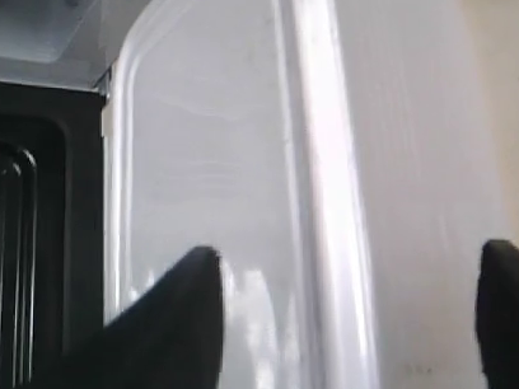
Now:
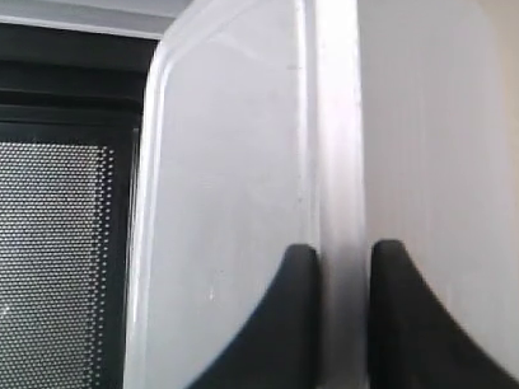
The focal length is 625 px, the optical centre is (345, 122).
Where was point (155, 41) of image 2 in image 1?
[24, 85]
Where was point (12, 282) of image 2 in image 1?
out of view
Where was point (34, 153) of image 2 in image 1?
out of view
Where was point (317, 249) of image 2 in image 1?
moved
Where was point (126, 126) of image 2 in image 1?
out of view
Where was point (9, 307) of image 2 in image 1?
out of view
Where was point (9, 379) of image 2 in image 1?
out of view
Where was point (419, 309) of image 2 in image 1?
on the gripper
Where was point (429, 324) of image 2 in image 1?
on the gripper
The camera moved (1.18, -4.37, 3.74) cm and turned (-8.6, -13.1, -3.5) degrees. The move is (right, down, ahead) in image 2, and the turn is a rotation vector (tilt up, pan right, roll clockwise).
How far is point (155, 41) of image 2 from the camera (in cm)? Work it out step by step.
In image 1: (24, 85)
Lens distortion: small
With the camera's turn undone = (24, 85) rotated by (8.6, 13.1, 3.5) degrees = (189, -18)
Parallax in y = -18 − 41 = -59 px
Pixels from centre = -18 − 122 = -140 px
Depth = (focal length × move down − pixels from centre × move ahead) / parallax = (625 × (-4.37) − (-140) × 3.74) / (-59) = (-2731.25 − (-523.6)) / (-59) = -2207.65 / (-59) = 37.4 cm
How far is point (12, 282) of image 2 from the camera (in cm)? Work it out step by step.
In image 1: out of view, so can't triangulate
Estimated depth ≈ 33.2 cm
